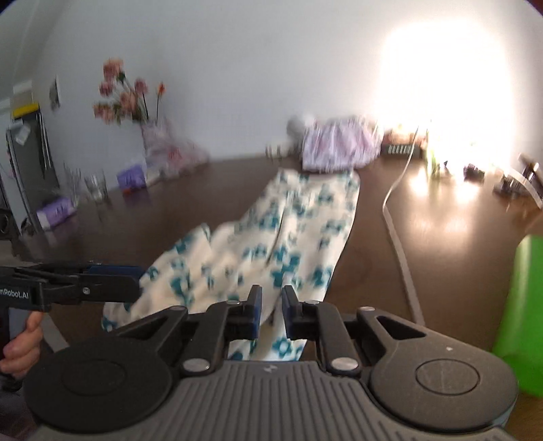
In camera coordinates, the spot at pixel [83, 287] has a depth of thirteen centimetres.
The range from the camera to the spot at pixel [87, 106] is one hundred seventeen centimetres.
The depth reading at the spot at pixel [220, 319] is eight centimetres.
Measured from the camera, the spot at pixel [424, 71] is fifty-three centimetres away.
